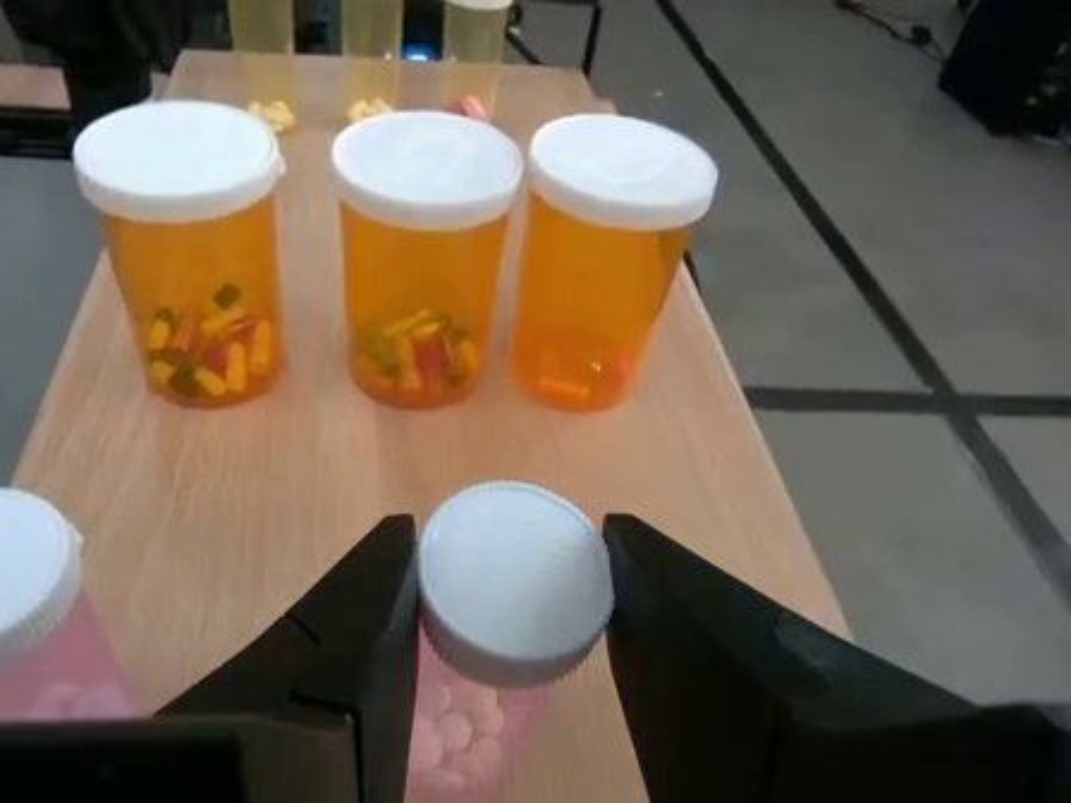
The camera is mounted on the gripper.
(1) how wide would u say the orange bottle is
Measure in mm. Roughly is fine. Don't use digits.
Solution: thirty-nine millimetres
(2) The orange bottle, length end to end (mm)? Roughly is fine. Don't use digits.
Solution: seventy-eight millimetres
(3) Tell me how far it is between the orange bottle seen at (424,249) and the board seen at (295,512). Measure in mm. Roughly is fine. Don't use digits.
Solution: seventy-two millimetres
